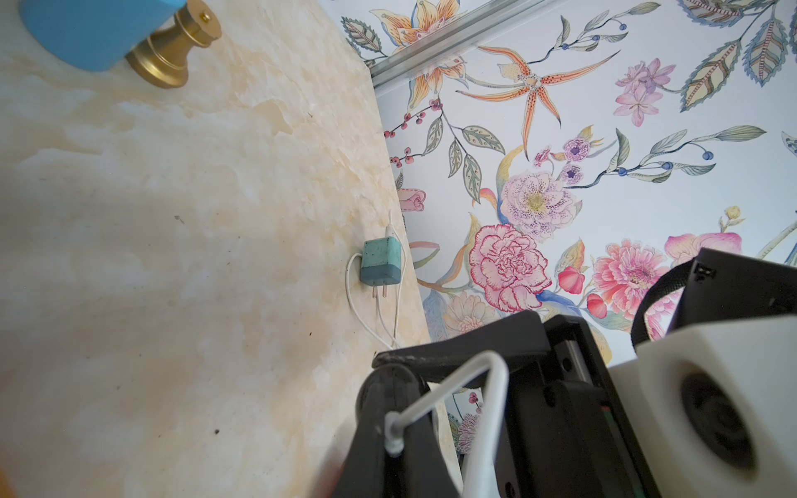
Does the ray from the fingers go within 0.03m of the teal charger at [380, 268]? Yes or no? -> No.
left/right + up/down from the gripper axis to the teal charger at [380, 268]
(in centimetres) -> left: 1.5 and down: 7.2
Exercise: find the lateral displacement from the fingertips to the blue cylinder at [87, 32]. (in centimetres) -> left: 12.4
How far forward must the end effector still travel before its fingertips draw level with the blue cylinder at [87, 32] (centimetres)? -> 7.4
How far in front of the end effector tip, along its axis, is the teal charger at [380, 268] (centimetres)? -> 19.6
